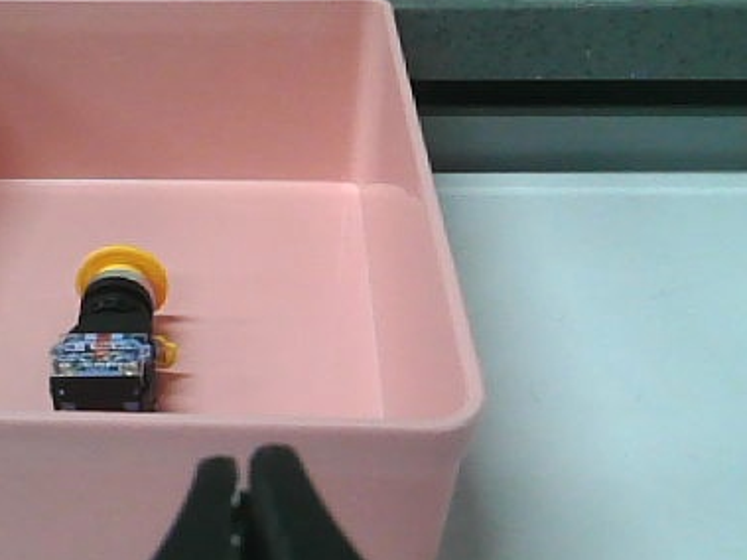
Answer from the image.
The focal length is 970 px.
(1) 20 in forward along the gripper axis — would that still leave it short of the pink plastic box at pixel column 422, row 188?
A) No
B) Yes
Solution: A) No
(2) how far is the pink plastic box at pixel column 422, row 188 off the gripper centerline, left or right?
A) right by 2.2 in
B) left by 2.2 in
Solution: A) right by 2.2 in
